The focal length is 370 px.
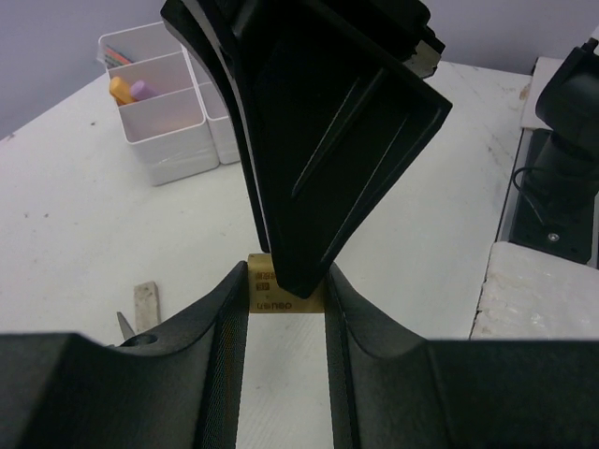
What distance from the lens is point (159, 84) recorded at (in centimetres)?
46.6

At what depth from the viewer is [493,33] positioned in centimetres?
58.1

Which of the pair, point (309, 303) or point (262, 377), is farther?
point (262, 377)

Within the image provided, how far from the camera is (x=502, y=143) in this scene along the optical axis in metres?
0.469

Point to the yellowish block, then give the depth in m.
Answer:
[271,297], 0.140 m

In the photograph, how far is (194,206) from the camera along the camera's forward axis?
0.438m

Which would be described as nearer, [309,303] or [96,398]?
[96,398]

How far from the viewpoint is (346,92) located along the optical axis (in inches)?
4.38

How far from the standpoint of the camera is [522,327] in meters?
0.311

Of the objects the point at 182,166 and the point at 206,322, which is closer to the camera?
the point at 206,322

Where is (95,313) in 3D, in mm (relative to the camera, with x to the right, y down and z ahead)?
(-206, 85, 355)

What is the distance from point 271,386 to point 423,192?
270 millimetres

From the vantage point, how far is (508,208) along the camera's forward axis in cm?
40.0

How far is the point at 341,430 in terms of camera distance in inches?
3.81

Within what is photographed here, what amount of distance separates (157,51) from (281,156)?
1.518 ft

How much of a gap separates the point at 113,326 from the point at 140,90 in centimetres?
26.3

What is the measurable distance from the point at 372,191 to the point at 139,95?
0.397 meters

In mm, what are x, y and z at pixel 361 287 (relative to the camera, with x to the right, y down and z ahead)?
(55, 58, 353)
